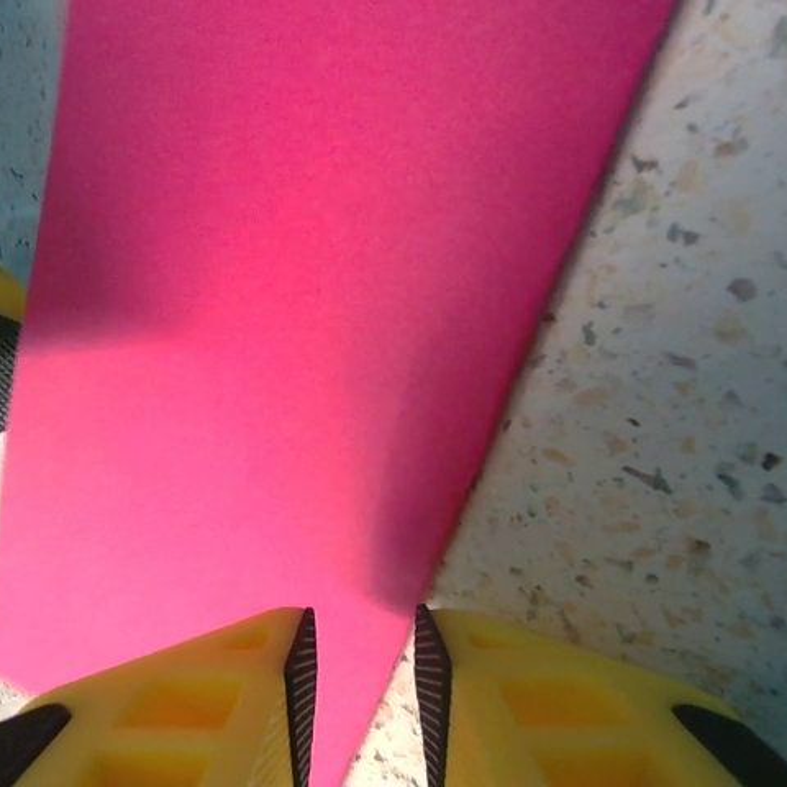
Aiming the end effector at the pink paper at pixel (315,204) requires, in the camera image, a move up.
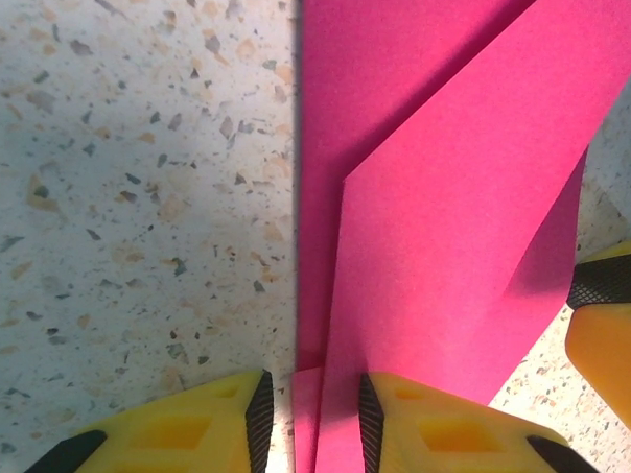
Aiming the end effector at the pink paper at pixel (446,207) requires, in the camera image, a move up.
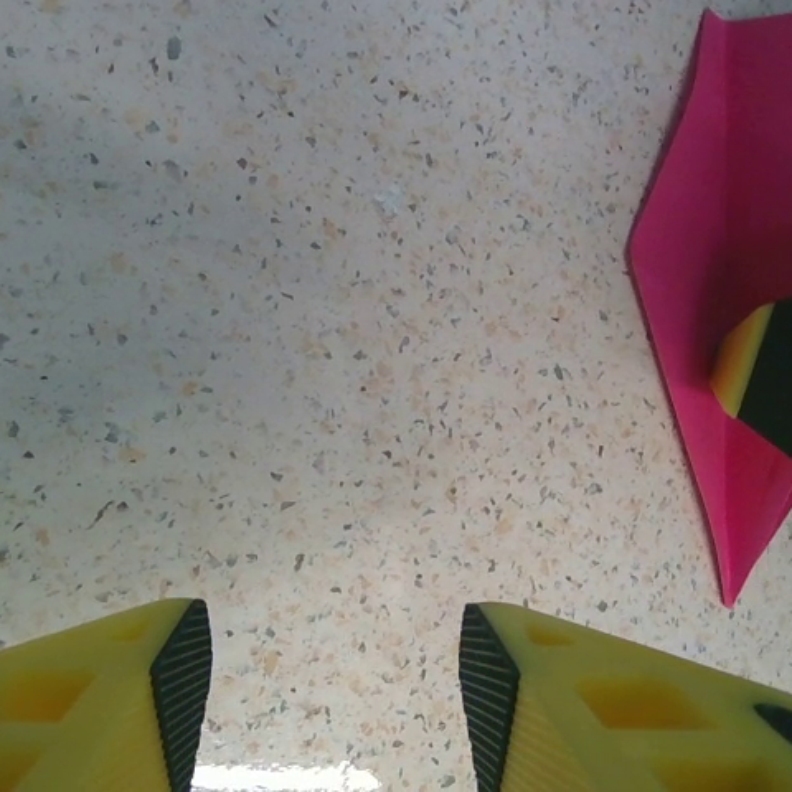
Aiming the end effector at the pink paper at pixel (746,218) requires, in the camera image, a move up.
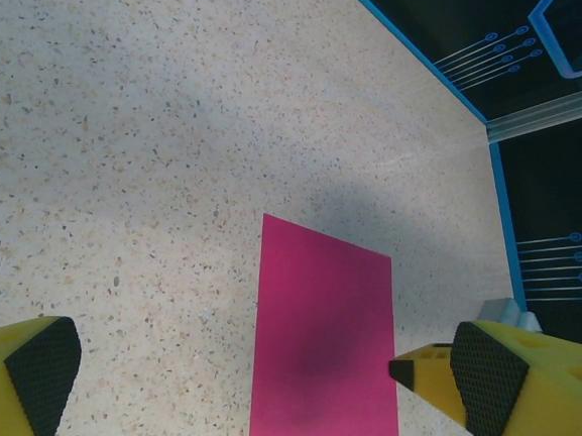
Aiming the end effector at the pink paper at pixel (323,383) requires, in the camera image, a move down.
